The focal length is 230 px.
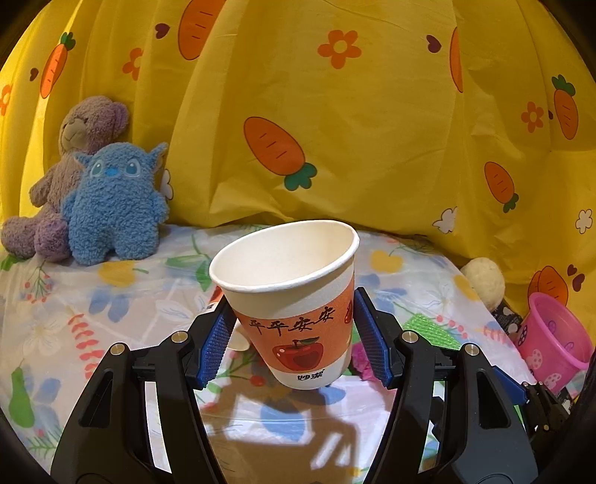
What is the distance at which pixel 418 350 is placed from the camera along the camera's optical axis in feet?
0.208

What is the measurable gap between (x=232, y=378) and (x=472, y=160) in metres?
0.589

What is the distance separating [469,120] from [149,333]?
0.674 meters

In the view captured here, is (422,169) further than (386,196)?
No

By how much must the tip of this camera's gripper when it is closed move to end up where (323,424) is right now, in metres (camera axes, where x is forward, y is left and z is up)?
(0.017, -0.025, -0.129)

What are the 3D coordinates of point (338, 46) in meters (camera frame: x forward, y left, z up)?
(0.285, -0.076, 0.331)

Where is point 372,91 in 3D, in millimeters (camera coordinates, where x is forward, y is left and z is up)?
(291, -123, 233)

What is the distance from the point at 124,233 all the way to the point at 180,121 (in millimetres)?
186

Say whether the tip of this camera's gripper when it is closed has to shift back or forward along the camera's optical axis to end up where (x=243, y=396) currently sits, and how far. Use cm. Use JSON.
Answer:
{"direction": "forward", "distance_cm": 3.4}

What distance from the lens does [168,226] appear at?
1.213 ft

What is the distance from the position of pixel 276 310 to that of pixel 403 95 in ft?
1.168

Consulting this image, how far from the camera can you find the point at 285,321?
82mm

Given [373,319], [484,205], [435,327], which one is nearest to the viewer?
[373,319]

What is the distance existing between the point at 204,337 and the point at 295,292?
0.131 feet

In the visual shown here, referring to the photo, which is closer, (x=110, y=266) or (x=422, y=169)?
(x=110, y=266)

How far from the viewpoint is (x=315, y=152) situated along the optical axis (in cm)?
39.1

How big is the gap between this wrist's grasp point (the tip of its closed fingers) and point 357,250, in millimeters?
297

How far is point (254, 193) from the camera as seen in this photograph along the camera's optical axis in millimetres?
409

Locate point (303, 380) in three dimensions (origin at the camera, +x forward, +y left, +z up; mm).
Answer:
(103, -4, -76)

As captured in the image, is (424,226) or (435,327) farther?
(424,226)

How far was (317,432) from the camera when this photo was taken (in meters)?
0.140

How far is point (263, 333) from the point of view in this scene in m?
0.088

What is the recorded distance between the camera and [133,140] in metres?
0.324

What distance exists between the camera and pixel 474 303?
12.10 inches

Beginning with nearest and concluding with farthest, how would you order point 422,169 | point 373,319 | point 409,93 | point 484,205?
1. point 373,319
2. point 409,93
3. point 422,169
4. point 484,205

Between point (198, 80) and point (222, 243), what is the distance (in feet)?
0.843

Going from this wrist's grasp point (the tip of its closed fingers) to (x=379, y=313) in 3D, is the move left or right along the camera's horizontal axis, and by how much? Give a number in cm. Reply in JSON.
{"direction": "right", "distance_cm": 3.7}
